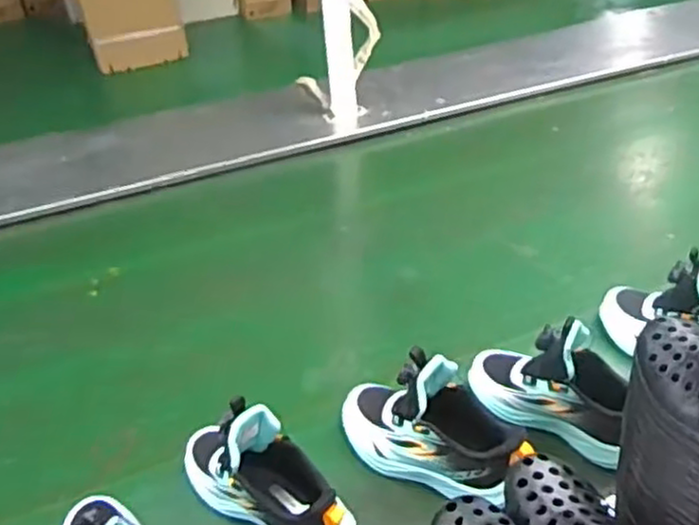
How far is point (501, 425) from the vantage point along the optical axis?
68.7cm

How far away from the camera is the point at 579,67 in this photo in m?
1.410

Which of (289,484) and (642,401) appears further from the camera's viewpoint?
(289,484)

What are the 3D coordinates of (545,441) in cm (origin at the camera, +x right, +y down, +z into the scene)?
(20.6, 18.8, 73.5)

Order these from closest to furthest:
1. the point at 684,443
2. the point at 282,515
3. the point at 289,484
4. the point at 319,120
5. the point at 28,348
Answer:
the point at 684,443
the point at 282,515
the point at 289,484
the point at 28,348
the point at 319,120

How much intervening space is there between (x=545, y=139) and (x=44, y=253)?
2.615 ft

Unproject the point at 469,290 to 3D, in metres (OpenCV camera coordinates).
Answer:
(0.161, 0.038, 0.945)

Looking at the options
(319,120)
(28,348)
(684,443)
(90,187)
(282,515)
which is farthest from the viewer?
(319,120)

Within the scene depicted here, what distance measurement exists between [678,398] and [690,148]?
824 millimetres

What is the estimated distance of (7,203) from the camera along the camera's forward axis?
1099mm

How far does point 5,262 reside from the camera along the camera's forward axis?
996mm

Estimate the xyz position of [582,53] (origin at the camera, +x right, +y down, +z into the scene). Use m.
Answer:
(0.490, -0.437, 1.483)

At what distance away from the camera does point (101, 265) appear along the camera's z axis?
98.7 centimetres

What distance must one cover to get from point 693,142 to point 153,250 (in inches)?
35.87

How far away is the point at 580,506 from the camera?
1.667ft

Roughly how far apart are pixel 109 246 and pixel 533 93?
78.6 centimetres

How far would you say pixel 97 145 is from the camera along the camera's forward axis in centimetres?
119.2

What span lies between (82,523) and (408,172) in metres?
0.754

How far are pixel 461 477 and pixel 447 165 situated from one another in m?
0.627

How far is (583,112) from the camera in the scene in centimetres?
122.2

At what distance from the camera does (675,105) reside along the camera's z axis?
4.261ft

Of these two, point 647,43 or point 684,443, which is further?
point 647,43
